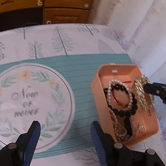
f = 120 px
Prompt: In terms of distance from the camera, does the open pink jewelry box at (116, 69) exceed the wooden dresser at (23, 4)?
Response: No

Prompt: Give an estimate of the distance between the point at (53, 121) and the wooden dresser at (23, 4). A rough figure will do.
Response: Somewhere around 77 cm.

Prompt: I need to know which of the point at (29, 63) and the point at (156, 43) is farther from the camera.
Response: The point at (156, 43) is further.

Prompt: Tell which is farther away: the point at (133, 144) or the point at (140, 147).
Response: It's the point at (140, 147).

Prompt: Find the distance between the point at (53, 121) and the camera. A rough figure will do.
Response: 21 cm.

